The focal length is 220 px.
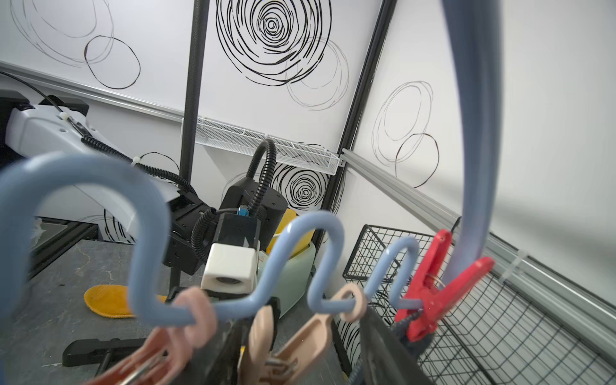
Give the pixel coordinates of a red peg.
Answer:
(433, 283)

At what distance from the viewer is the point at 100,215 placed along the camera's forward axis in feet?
2.24

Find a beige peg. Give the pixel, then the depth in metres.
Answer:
(267, 340), 0.081 metres

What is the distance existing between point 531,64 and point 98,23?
0.88m

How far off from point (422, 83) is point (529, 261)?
0.38 m

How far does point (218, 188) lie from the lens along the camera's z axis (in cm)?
72.6

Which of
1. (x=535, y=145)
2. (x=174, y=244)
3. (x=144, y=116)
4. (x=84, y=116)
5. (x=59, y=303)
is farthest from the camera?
(x=144, y=116)

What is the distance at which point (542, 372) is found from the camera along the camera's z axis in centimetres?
23.5

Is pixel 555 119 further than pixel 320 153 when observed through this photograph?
No

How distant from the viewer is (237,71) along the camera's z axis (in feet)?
2.04

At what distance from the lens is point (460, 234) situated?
10.2 cm

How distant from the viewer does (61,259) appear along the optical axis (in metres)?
0.55

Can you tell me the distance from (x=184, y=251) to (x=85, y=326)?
1.303 feet

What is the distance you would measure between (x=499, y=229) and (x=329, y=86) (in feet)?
1.84

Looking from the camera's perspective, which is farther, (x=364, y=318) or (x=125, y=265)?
(x=125, y=265)

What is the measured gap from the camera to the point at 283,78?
2.132 feet

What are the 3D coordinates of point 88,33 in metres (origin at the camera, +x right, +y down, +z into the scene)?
(-0.530, -0.366, 0.532)

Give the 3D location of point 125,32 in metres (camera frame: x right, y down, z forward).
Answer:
(-0.448, -0.377, 0.545)

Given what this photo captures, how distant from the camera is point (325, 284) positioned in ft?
0.24
